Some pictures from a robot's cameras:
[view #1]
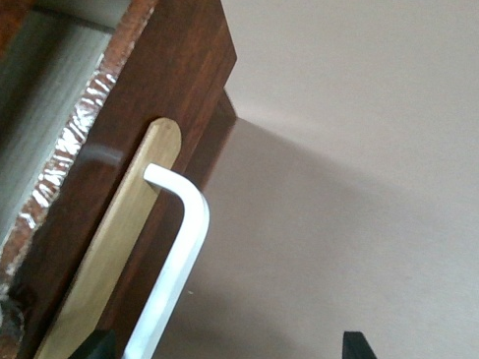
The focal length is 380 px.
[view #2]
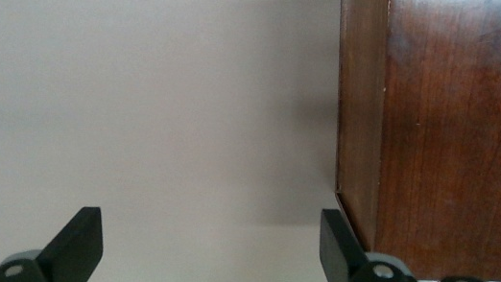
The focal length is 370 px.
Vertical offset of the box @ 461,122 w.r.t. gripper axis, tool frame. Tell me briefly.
0.7cm up in the wrist view.

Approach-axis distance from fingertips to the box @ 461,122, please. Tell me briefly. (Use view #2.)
I'd say 22.7cm.

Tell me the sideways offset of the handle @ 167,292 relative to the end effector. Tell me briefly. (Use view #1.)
About 2.1cm to the left.

